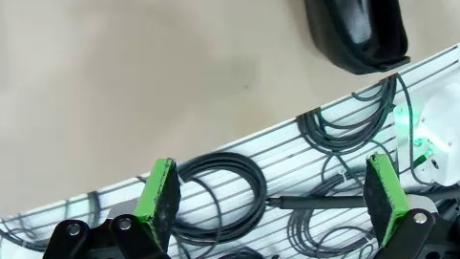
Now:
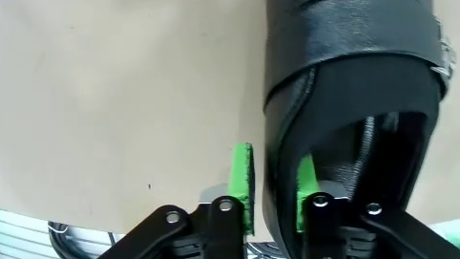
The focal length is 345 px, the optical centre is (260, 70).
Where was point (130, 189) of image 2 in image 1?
[235, 96]
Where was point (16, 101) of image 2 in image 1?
[138, 70]
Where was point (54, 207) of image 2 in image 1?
[184, 143]
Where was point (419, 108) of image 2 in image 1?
out of view
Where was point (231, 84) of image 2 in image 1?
out of view
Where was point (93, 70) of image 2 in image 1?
[189, 21]
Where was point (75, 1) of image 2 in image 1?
out of view
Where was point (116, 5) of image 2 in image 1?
out of view
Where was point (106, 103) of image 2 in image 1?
[204, 39]
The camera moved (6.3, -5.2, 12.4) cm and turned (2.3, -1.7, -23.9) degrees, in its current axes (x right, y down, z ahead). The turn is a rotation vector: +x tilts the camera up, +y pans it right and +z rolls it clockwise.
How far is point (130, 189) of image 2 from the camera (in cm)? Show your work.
In image 1: (235, 96)
Lens distortion: too large to triangulate
Depth by eye ≈ 21.4 cm
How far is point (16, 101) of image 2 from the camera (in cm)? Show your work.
In image 1: (138, 70)
Lens distortion: too large to triangulate
Depth by eye ≈ 18.5 cm
